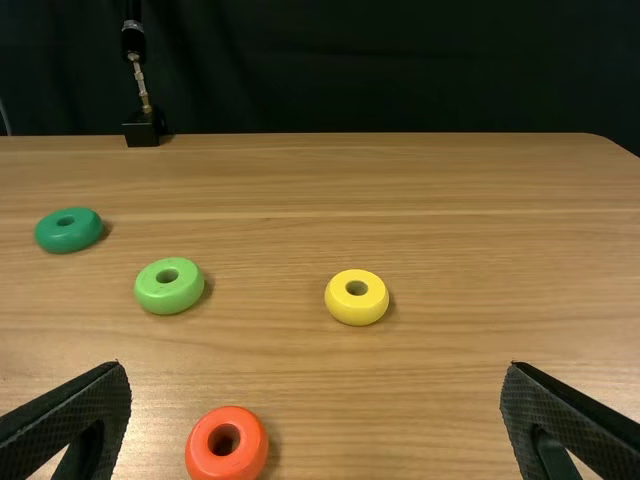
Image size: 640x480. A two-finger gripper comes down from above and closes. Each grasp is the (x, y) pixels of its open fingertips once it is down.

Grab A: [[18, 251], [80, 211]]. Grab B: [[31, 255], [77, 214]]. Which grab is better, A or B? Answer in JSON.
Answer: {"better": "B", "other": "slips"}

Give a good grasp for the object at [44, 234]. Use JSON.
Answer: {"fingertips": [[25, 250], [113, 221]]}

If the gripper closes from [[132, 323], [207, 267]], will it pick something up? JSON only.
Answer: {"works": true}

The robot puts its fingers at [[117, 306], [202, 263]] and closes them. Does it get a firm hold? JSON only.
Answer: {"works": true}

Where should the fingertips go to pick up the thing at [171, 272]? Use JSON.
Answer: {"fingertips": [[123, 306], [216, 278]]}

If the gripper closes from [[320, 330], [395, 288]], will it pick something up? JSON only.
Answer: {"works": true}

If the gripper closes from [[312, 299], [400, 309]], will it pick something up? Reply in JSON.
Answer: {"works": true}

